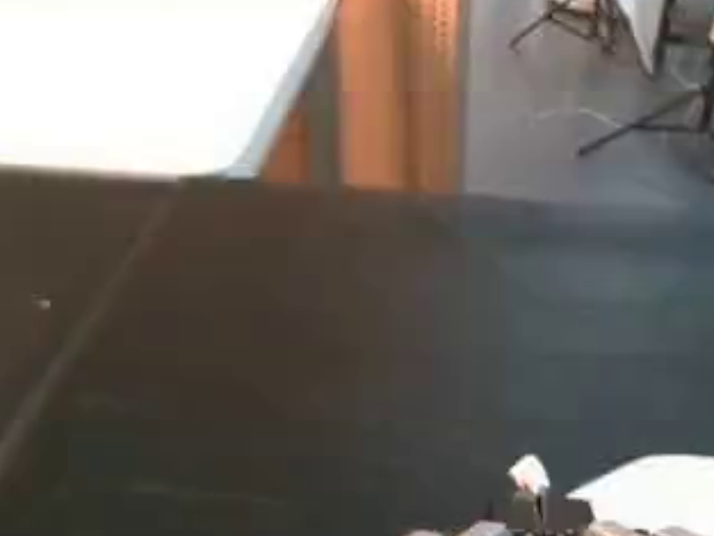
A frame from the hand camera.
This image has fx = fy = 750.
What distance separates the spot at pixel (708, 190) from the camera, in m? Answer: roughly 2.095 m
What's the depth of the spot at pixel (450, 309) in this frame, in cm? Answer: roughly 33.6 cm
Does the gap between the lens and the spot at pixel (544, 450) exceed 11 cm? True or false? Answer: true
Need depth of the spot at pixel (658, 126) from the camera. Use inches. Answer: roughly 94.8 in
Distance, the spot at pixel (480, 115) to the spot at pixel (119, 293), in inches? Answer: roughly 93.5 in
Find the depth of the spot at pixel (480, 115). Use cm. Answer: roughly 260.2 cm
